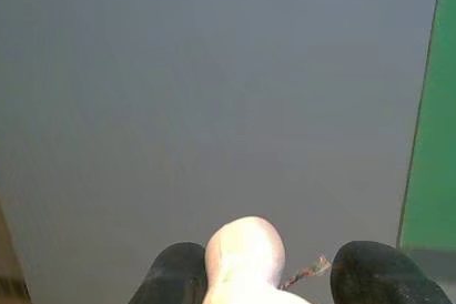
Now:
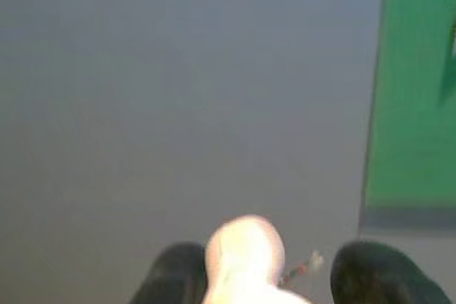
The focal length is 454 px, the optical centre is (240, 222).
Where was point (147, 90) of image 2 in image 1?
[197, 117]
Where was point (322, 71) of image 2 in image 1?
[365, 112]
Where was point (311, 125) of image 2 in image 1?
[351, 163]
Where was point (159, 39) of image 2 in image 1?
[212, 72]
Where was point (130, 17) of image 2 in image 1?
[188, 50]
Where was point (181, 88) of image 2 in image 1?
[229, 118]
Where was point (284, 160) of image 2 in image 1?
[322, 194]
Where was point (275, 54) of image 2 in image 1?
[321, 93]
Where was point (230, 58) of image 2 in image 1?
[277, 93]
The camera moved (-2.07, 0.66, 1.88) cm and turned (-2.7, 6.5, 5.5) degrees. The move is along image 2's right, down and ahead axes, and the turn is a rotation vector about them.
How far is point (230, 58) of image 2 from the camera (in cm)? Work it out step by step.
Match in image 1: (277, 93)
Lens distortion: small
Without the rotation = (277, 93) rotated by (2.7, -6.5, -5.5) degrees = (212, 69)
Disparity in x = 212 - 230 = -18 px
Pixels from centre = 212 - 240 = -28 px
Depth = (focal length * move right - pixels from centre * move ahead) / disparity = (454 * (-2.07) - (-28) * 1.88) / (-18) = (-939.78 - (-52.64)) / (-18) = -887.14 / (-18) = 49.3 cm
